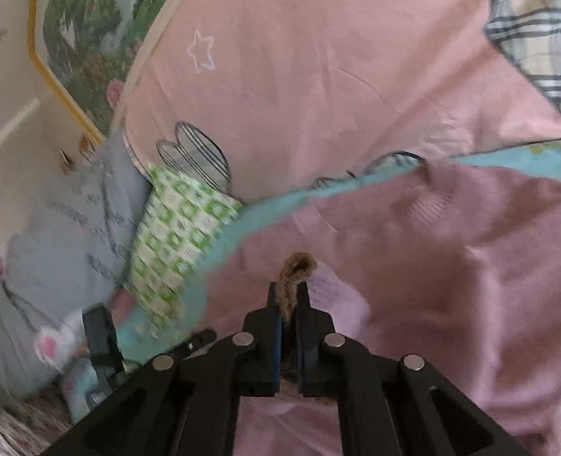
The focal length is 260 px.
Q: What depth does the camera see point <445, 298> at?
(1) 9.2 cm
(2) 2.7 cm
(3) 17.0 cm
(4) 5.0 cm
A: (3) 17.0 cm
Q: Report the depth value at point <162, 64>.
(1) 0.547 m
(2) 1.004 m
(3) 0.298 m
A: (3) 0.298 m
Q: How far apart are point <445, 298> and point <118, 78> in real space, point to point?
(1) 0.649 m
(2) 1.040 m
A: (2) 1.040 m
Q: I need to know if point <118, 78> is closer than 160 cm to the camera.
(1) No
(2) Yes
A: (2) Yes
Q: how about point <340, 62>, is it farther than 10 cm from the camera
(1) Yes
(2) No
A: (1) Yes
